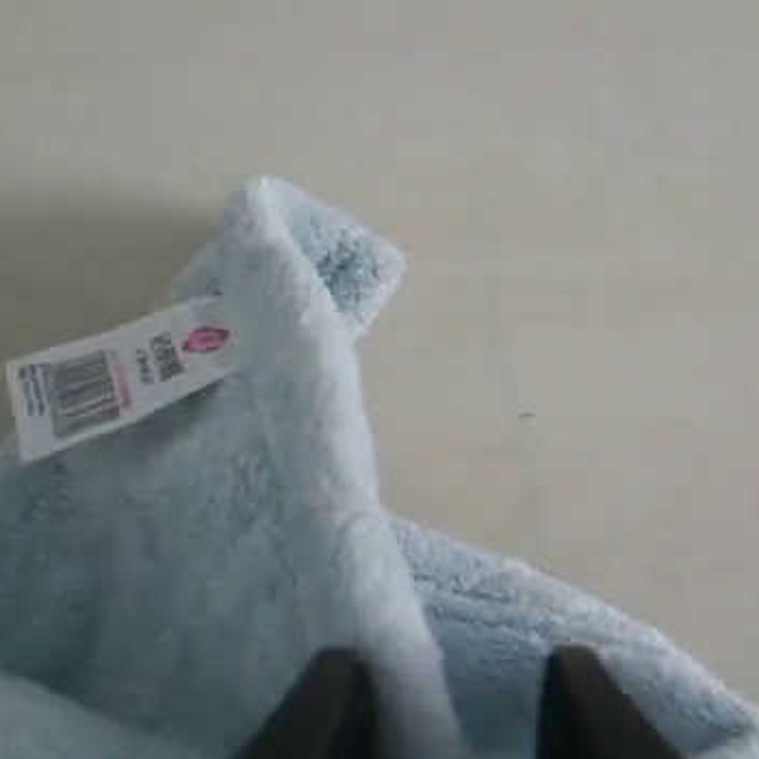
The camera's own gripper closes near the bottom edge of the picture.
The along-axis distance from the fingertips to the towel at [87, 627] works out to eleven centimetres.
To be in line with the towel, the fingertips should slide nine centimetres left.
